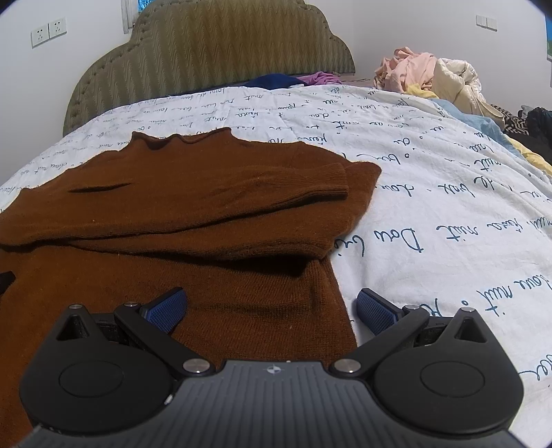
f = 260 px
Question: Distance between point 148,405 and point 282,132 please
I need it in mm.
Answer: 355

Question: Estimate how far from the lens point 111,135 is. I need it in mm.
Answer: 408

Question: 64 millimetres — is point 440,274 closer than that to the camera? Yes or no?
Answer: No

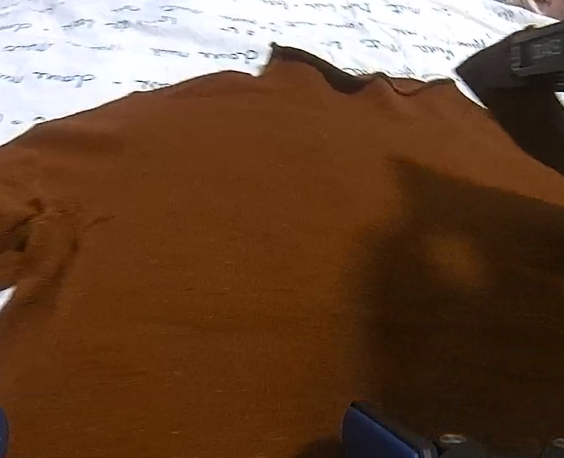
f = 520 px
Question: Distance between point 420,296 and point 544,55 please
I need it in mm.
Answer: 115

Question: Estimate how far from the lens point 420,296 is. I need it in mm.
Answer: 223

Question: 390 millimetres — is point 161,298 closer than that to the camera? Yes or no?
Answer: Yes

